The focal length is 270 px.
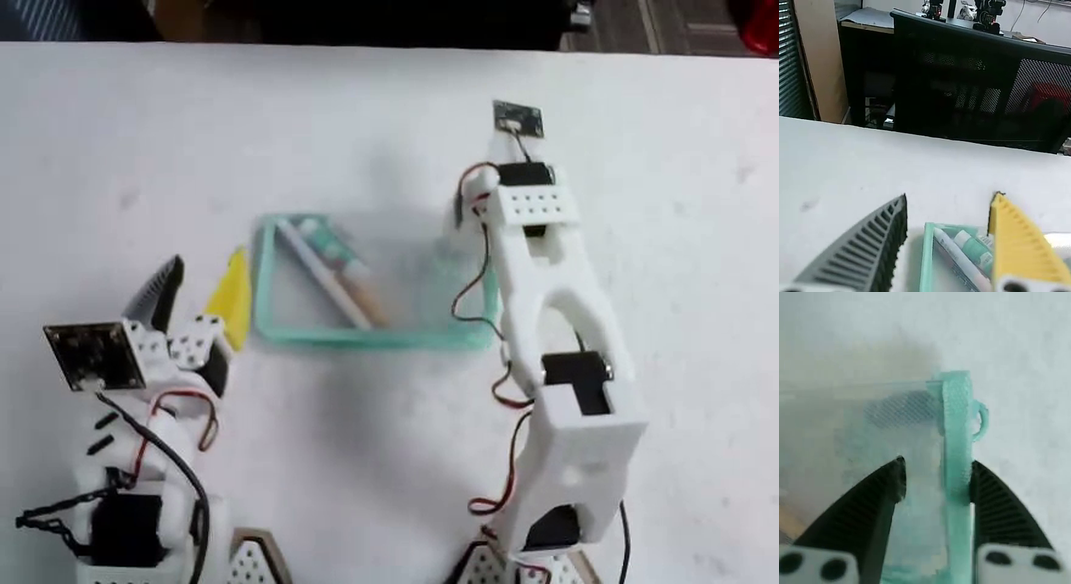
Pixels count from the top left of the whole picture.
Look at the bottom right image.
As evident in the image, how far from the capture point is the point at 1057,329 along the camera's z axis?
5.78 inches

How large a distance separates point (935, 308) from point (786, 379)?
0.320 ft

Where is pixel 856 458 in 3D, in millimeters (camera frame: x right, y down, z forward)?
(-41, 12, 163)

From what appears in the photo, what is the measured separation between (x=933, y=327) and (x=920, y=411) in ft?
0.16

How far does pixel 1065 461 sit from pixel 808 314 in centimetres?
17.1

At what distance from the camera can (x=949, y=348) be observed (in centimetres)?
15.4

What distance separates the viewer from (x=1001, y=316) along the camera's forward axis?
0.486 feet

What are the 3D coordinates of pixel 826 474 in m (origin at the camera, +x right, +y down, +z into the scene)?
(-0.060, 0.022, 0.168)

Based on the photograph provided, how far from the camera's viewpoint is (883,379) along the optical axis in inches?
6.33

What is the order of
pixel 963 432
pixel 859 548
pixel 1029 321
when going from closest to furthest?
pixel 859 548 → pixel 963 432 → pixel 1029 321

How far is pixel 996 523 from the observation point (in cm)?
9.3

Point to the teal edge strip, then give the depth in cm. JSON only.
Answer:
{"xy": [955, 432], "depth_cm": 12.2}

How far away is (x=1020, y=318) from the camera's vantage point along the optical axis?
0.15 m

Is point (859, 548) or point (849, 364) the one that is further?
point (849, 364)

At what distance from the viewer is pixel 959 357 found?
15.4cm

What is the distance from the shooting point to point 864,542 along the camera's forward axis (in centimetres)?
8.6

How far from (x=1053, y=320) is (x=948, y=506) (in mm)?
112

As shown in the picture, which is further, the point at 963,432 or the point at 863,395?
the point at 863,395
